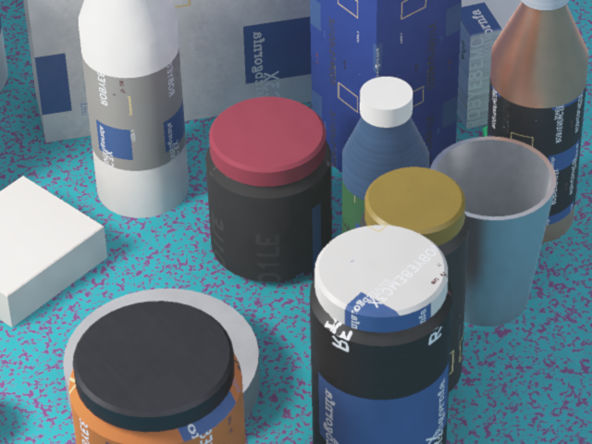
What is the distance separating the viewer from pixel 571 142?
1285mm

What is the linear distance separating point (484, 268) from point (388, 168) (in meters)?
0.09

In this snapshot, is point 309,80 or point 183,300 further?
point 309,80

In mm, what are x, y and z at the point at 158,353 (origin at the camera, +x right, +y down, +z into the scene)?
(-70, 67, 1076)

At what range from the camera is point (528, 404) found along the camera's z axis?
1.23 meters

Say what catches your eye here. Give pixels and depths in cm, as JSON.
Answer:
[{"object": "box", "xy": [42, 248], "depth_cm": 129.7}]

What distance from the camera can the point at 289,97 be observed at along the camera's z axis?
1433 millimetres

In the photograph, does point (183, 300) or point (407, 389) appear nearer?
point (407, 389)

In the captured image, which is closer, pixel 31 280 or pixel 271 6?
pixel 31 280

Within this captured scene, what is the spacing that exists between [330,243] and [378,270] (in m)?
0.03

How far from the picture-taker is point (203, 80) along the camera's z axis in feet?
4.62

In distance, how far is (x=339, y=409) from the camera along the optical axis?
113.1 centimetres

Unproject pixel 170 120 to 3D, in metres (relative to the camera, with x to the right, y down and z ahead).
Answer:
(-0.078, -0.063, 1.316)

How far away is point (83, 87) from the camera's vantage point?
1.39 m

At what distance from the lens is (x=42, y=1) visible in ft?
4.38

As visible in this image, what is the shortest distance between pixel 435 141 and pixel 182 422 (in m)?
0.38

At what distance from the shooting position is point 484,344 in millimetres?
1268

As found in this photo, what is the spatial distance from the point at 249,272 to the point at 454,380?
153 millimetres
